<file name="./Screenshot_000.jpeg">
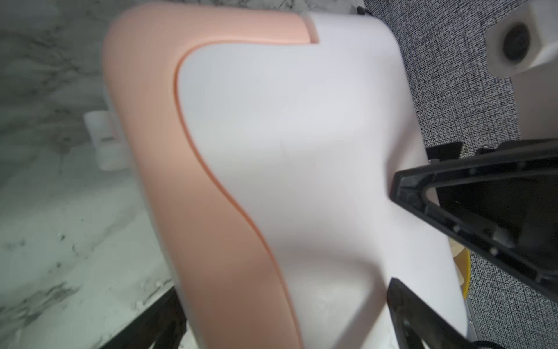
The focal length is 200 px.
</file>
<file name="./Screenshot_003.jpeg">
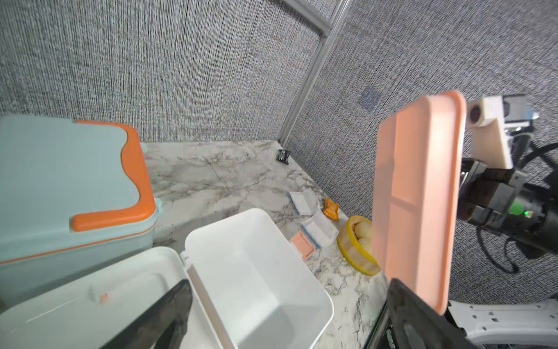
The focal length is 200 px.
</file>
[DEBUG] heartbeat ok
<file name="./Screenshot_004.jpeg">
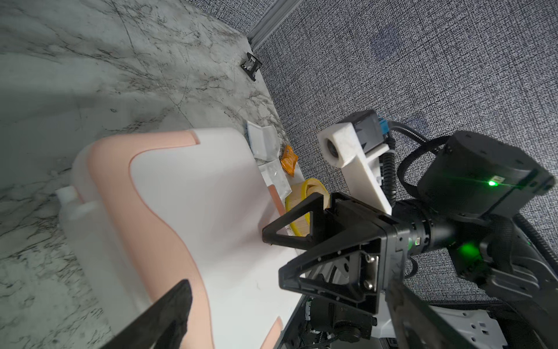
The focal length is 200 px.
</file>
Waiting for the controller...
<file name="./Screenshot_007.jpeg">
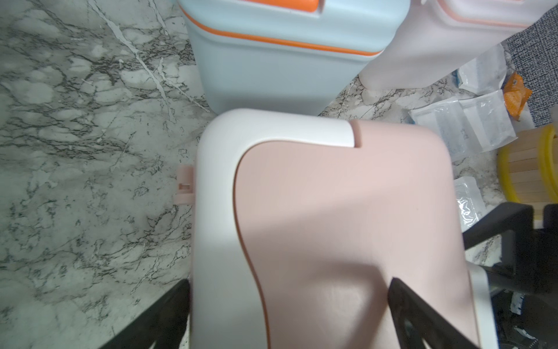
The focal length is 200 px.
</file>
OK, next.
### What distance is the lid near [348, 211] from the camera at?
Its depth is about 9 cm.

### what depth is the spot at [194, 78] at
Somewhere near 23 cm.

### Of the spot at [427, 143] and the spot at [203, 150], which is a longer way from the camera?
It would be the spot at [427, 143].

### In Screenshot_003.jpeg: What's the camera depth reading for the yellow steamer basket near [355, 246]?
The yellow steamer basket near [355, 246] sits about 55 cm away.

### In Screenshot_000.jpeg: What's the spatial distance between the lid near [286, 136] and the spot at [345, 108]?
Roughly 3 cm.

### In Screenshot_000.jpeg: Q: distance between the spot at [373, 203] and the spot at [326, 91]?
Straight line: 5 cm.

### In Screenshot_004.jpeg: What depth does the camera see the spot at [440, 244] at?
It's 18 cm away.

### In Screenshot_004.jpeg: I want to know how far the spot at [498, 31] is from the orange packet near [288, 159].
Estimated: 55 cm.

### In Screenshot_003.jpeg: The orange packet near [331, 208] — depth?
71 cm.

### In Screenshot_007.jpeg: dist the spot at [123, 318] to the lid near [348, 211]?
Estimated: 23 cm.

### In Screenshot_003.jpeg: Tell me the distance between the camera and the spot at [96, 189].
It's about 25 cm away.

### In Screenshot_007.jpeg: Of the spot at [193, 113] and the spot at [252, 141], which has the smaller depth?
It looks like the spot at [252, 141] is nearer.

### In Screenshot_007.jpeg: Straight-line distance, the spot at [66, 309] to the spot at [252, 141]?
I'd say 24 cm.

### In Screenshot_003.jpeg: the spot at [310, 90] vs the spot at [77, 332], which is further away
It would be the spot at [310, 90].

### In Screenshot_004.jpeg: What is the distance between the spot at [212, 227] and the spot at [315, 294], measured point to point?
I get 10 cm.

